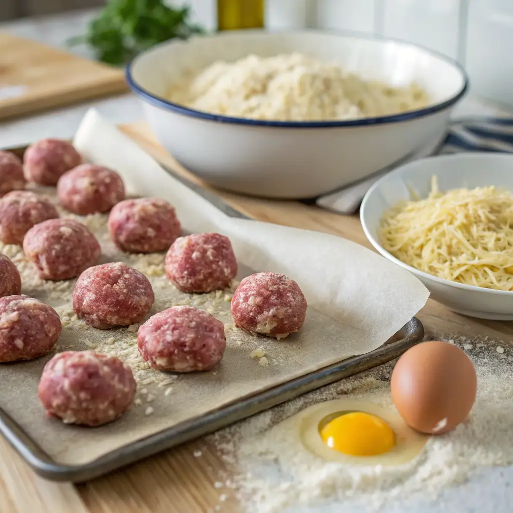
Could you work out the distance between the white ceramic bowl at [293, 141] and the cracked egg at [358, 434]? No need to be exact.
=> approximately 26 centimetres
Measure the width of the brown egg at [433, 387] from the image. No need to be exact.
=> approximately 4 centimetres
The brown egg at [433, 387] is how far from the raw meatball at [86, 388]? No need to be exact.
=> approximately 18 centimetres
